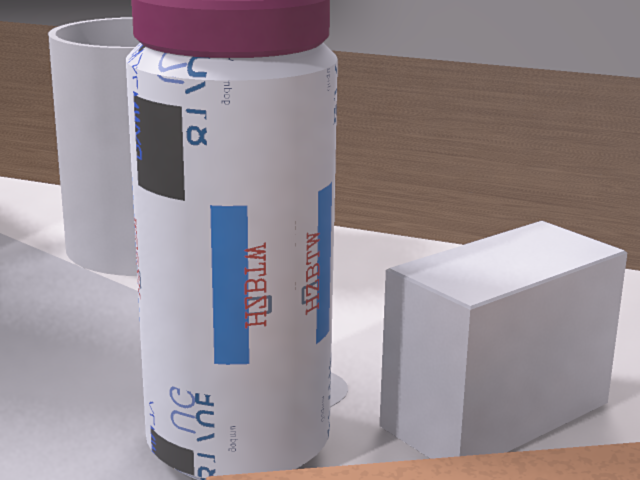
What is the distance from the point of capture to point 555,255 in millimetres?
352

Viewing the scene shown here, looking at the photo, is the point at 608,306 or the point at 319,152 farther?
the point at 608,306

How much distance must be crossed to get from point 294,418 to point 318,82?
0.103 meters

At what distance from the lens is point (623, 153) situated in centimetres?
347.3

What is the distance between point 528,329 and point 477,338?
0.95 inches

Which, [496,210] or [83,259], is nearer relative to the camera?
[83,259]

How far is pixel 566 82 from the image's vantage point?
4463 mm

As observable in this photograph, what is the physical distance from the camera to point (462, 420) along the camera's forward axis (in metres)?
0.327

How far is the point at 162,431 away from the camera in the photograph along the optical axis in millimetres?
325

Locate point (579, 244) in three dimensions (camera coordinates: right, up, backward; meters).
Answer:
(0.090, -0.002, -0.362)

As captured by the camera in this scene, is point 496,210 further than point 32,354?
Yes

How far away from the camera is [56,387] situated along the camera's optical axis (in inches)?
15.13

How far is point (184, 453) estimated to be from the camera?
32.1 centimetres

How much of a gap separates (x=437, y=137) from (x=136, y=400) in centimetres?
330.7

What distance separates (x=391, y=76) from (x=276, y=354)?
4.291 meters

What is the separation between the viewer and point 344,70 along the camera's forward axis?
4.624m

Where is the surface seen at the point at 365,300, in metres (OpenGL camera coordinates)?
(0.020, -0.027, -0.461)

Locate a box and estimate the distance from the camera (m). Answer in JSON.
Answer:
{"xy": [499, 340], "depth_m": 0.327}
